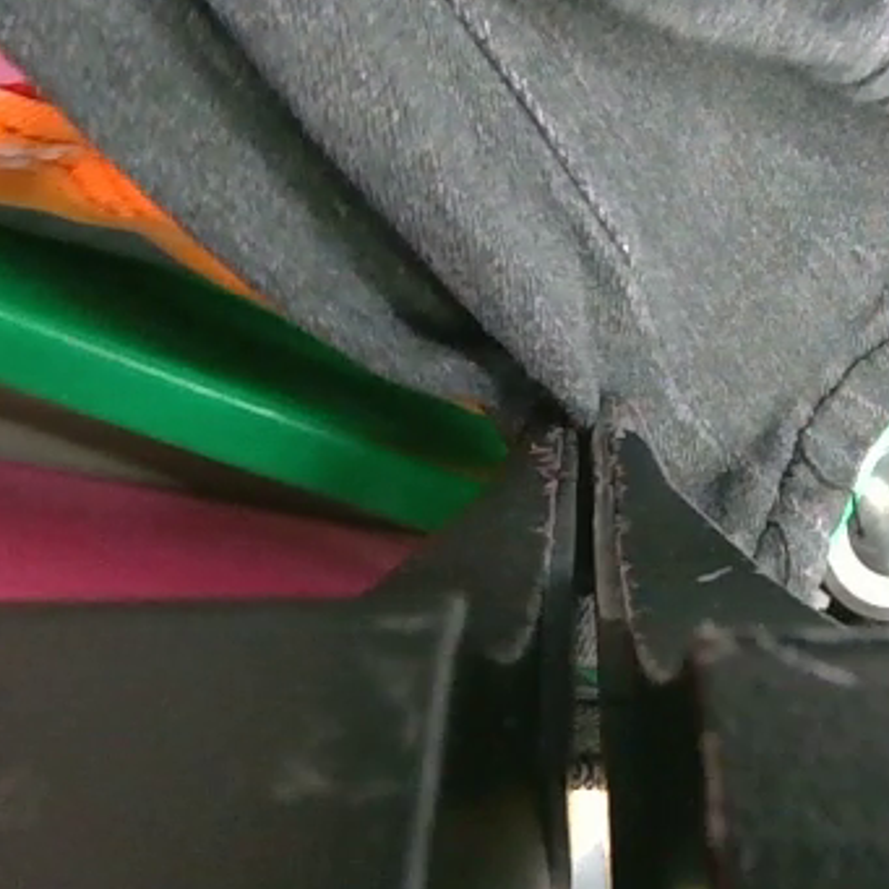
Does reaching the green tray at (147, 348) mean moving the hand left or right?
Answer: left
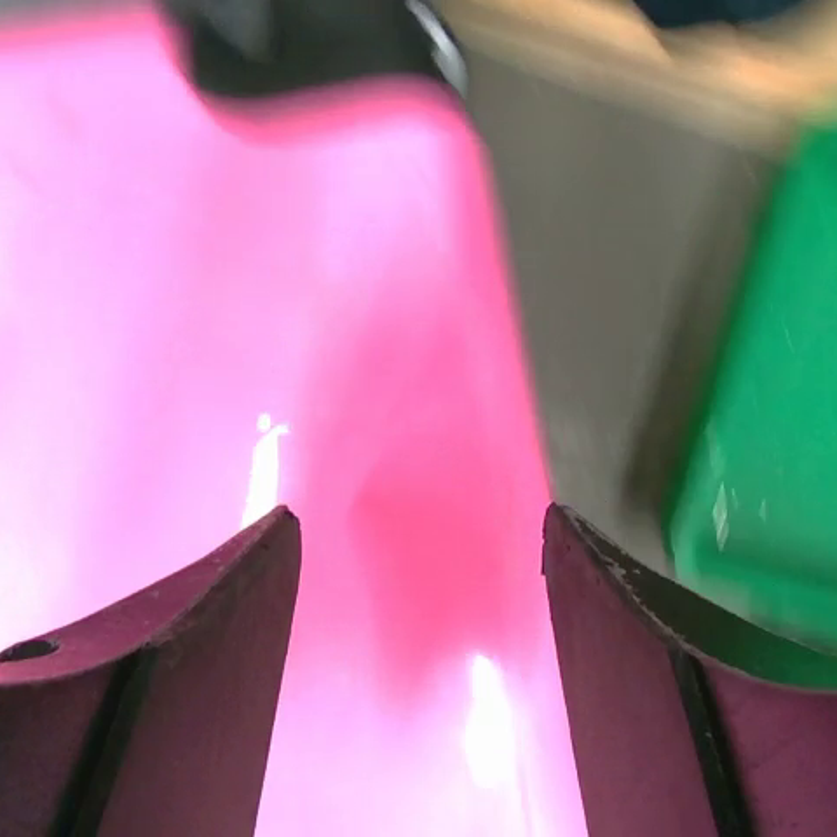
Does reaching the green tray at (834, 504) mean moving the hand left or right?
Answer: right
